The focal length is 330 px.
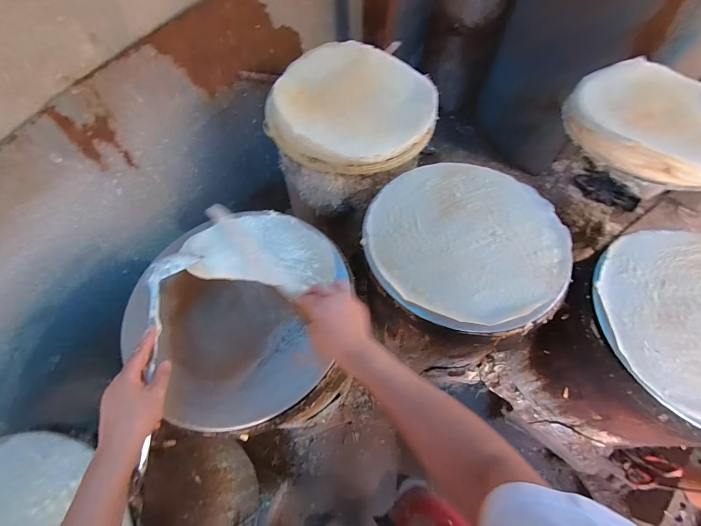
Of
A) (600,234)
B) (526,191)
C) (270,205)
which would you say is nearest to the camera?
(526,191)

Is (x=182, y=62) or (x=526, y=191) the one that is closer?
(x=526, y=191)

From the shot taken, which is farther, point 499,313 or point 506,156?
point 506,156

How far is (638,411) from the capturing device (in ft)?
1.793

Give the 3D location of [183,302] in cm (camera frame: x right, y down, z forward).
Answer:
(-28.1, 6.6, 54.6)

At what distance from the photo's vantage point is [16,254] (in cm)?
60.1

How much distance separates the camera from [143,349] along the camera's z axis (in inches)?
16.44

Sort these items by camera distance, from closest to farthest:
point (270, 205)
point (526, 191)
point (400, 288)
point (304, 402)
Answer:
point (304, 402) → point (400, 288) → point (526, 191) → point (270, 205)

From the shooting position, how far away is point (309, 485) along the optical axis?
116.2cm

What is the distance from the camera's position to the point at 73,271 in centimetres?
71.3

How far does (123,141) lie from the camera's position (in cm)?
72.7

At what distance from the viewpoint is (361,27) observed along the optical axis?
1322mm

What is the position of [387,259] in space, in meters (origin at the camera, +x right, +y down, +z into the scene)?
(0.068, -0.006, 0.589)

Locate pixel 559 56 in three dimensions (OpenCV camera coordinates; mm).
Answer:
(971, -958, 1514)

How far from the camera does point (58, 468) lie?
17.36 inches

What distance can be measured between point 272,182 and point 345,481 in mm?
1112

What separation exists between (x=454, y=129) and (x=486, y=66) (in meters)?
0.357

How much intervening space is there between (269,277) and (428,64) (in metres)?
1.856

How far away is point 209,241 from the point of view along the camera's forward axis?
59.5 centimetres

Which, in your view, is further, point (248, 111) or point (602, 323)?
point (248, 111)

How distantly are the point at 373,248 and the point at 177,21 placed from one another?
682 mm

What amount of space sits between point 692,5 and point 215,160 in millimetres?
1746

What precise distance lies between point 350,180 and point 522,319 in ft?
1.487
